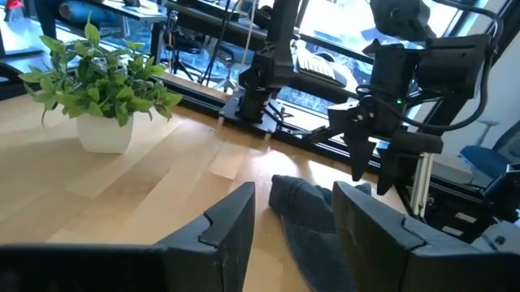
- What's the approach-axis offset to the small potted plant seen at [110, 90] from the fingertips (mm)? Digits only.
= 216
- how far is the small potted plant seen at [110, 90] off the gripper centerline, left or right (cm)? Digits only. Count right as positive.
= -19.0
